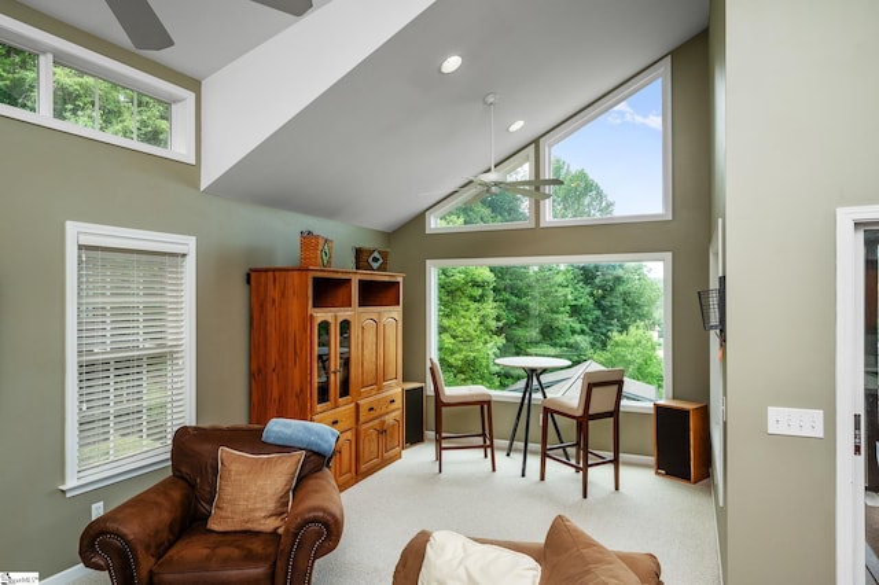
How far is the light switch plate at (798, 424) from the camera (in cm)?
203.5
